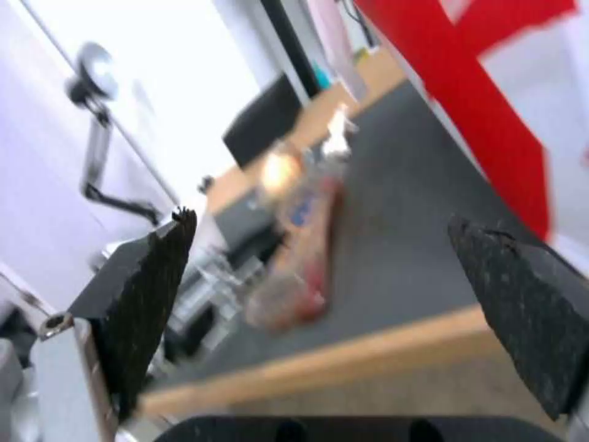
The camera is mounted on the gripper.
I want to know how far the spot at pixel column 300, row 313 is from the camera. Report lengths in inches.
Maybe 12.7 in.
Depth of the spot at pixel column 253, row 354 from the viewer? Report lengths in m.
It's about 0.352 m away.
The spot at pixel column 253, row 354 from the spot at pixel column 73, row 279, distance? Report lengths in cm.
Around 113.5 cm, point to point.
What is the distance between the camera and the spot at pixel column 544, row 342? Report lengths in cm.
Somewhere near 7.9 cm.
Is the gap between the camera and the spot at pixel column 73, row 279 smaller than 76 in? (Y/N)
Y
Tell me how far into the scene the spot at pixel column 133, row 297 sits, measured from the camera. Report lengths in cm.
That's 8.2 cm.
